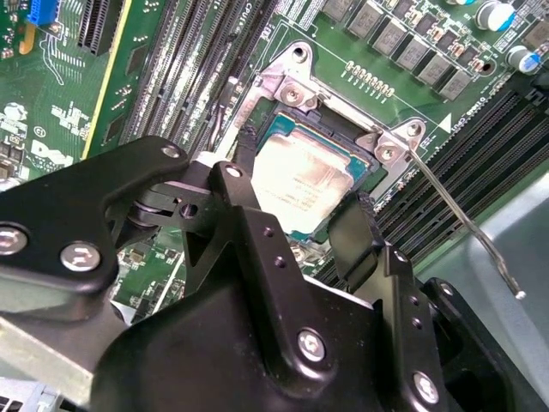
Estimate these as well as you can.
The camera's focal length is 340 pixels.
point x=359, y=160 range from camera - 14 cm
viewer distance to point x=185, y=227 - 11 cm
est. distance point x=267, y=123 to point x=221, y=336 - 10 cm
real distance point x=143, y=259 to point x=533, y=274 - 19 cm
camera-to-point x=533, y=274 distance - 14 cm
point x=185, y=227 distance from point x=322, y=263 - 10 cm
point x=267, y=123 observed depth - 14 cm
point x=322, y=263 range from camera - 18 cm
